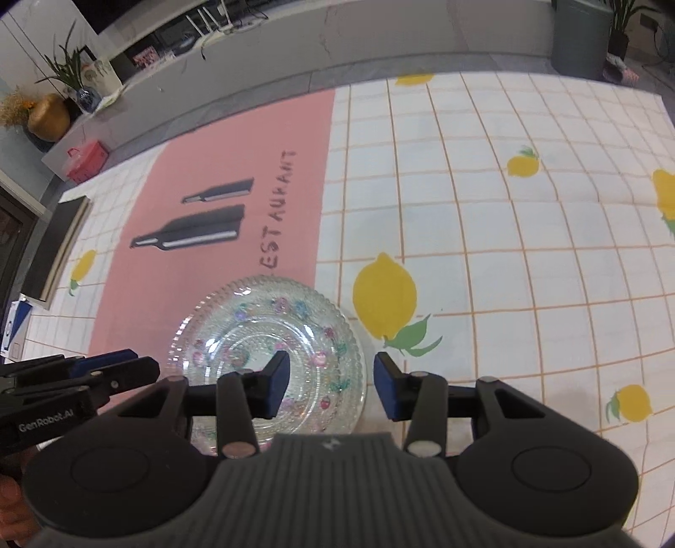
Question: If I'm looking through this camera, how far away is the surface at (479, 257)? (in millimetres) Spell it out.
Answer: two hundred twenty-six millimetres

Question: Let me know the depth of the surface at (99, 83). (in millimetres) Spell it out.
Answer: one thousand one hundred eighty-three millimetres

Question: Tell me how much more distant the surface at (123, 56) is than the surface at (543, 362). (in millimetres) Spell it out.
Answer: nine hundred sixty-five millimetres

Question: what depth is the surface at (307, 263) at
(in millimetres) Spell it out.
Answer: two hundred sixty-four millimetres

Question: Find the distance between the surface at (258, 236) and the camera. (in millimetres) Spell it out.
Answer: two hundred ninety-one millimetres

